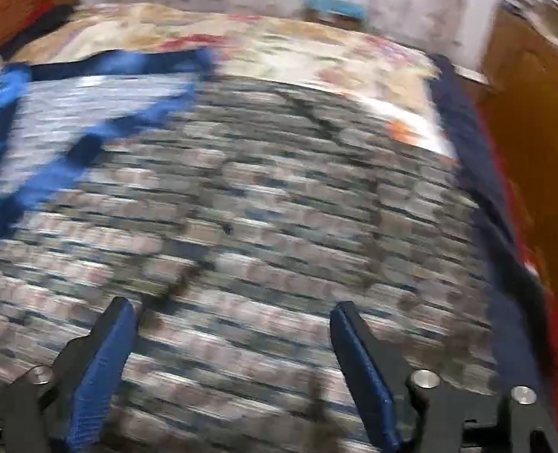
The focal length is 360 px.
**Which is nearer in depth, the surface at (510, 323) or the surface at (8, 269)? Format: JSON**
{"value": "surface at (8, 269)"}

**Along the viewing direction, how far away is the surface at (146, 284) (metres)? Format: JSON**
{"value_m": 0.165}

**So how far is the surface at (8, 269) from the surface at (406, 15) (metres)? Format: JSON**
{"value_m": 2.059}

